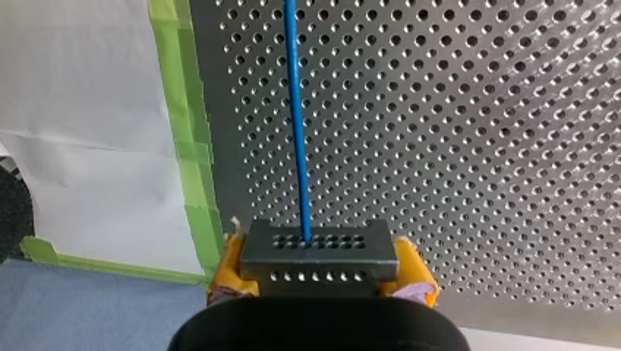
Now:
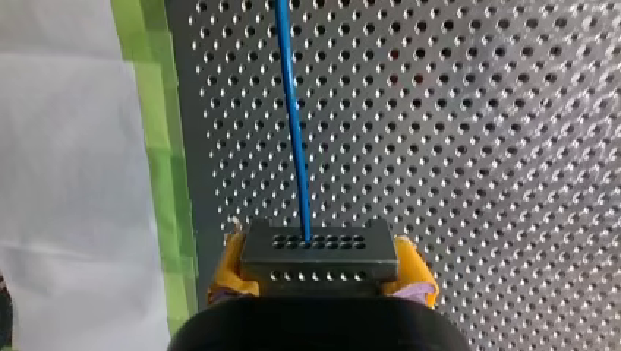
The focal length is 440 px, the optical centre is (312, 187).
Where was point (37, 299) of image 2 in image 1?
[53, 189]
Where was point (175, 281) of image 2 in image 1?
[190, 168]
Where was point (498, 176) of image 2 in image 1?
[542, 43]
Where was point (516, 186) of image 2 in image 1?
[560, 55]
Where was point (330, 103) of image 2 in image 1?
out of view
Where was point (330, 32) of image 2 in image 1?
out of view
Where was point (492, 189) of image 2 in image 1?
[533, 59]
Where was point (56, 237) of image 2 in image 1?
[65, 124]
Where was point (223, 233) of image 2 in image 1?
[237, 116]
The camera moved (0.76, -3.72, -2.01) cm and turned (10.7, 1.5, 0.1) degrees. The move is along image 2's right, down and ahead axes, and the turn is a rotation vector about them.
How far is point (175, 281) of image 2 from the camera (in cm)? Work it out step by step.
Same point in image 1: (190, 168)
Lens distortion: small
Without the rotation = (190, 168) rotated by (-10.7, -1.5, -0.1) degrees = (176, 251)
Parallax in y = 251 − 281 = -30 px
Pixels from centre = 251 − 187 = 64 px
Depth = (focal length × move down − pixels from centre × move ahead) / parallax = (440 × (-3.72) − 64 × (-2.01)) / (-30) = (-1636.8 − (-128.64)) / (-30) = -1508.16 / (-30) = 50.3 cm
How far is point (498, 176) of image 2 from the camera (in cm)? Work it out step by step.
Same point in image 1: (542, 43)
Lens distortion: small
Without the rotation = (542, 43) rotated by (-10.7, -1.5, -0.1) degrees = (518, 131)
Parallax in y = 131 − 176 = -45 px
Pixels from centre = 131 − 187 = -56 px
Depth = (focal length × move down − pixels from centre × move ahead) / parallax = (440 × (-3.72) − (-56) × (-2.01)) / (-45) = (-1636.8 − 112.56) / (-45) = -1749.36 / (-45) = 38.9 cm
